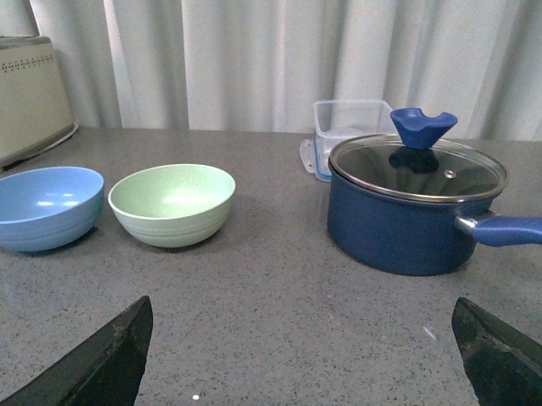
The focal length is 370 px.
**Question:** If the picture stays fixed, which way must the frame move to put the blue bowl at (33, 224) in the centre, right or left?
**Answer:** left

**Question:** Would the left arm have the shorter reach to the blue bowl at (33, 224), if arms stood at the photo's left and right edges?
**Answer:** yes

